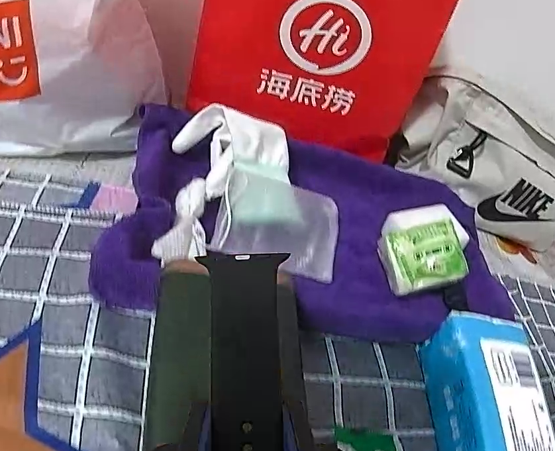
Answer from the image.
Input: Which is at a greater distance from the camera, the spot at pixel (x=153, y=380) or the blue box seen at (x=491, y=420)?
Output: The blue box seen at (x=491, y=420), it's more distant.
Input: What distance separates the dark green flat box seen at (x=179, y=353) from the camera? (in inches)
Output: Estimated at 7.3 in.
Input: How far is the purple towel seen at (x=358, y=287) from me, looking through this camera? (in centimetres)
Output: It's roughly 34.1 cm from the lens.
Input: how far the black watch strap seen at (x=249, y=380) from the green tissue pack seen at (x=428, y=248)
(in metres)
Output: Roughly 0.270 m.
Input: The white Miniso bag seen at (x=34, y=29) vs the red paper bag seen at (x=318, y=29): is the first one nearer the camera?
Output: yes
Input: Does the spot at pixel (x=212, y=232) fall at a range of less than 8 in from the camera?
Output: no
